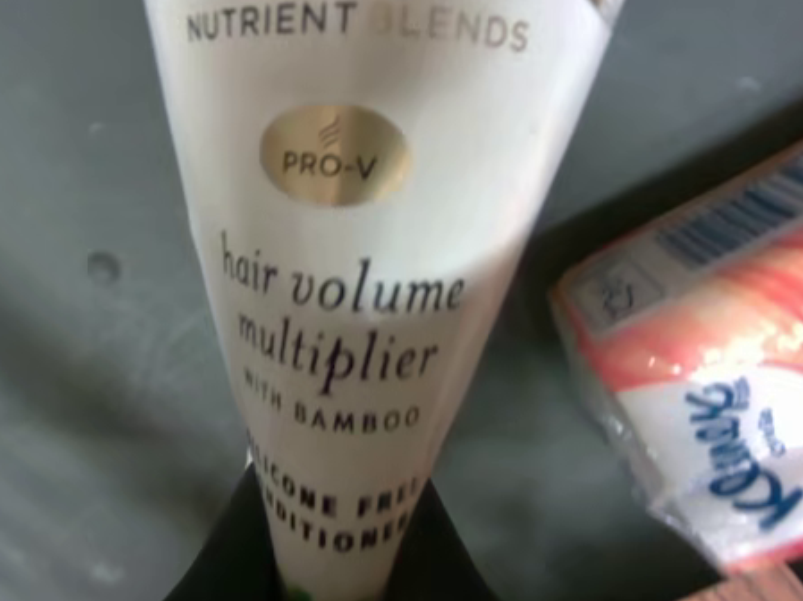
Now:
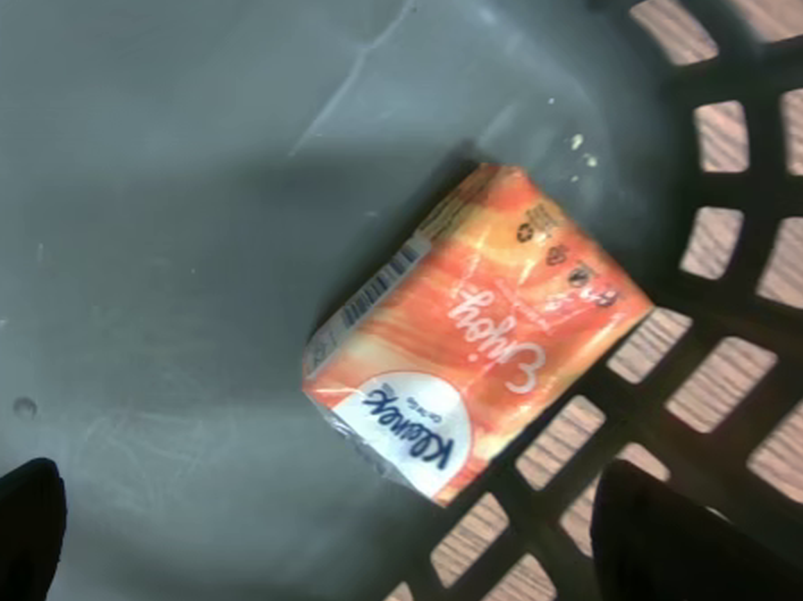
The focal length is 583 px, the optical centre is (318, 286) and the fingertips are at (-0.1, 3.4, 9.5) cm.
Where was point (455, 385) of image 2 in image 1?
out of view
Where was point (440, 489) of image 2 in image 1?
[748, 555]
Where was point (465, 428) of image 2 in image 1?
out of view
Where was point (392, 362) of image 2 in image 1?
[776, 346]
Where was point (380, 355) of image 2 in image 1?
[757, 329]
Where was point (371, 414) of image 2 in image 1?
[689, 419]
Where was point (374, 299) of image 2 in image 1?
[758, 229]
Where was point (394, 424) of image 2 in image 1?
[719, 444]
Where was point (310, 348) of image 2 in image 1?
[583, 286]
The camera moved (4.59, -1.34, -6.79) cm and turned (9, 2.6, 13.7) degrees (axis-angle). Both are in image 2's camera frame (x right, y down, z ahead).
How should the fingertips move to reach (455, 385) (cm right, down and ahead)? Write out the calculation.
Match in image 1: out of view, so can't triangulate
Depth by eye ≈ 15.8 cm
Right of the camera = (x - centre x) * depth / focal length = (455 - 318) * 15.8 / 583 = 3.7 cm
Down from the camera = (y - centre y) * depth / focal length = (385 - 286) * 15.8 / 583 = 2.7 cm
Offset = (right, down, depth) - fingertips = (3.7, 2.7, 15.8) - (-0.1, 3.4, 9.5) = (3.8, -0.7, 6.3) cm
If I closed now, would that point be between the fingertips? no
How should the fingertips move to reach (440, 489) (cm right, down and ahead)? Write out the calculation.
Match in image 1: (748, 555)
Lens distortion: small
Without the rotation = (748, 555) rotated by (-9, -2.6, -13.7) degrees = (802, 547)
Disparity in x = 802 - 440 = 362 px
Pixels from centre = 802 - 318 = 484 px
Depth = (focal length * move right - pixels from centre * move ahead) / disparity = (583 * 4.59 - 484 * (-6.79)) / 362 = (2675.97 - (-3286.36)) / 362 = 5962.33 / 362 = 16.5 cm
Right of the camera = (x - centre x) * depth / focal length = (440 - 318) * 16.5 / 583 = 3.5 cm
Down from the camera = (y - centre y) * depth / focal length = (489 - 286) * 16.5 / 583 = 5.7 cm
Offset = (right, down, depth) - fingertips = (3.5, 5.7, 16.5) - (-0.1, 3.4, 9.5) = (3.6, 2.3, 7.0) cm
If I closed now, would that point be between the fingertips? no
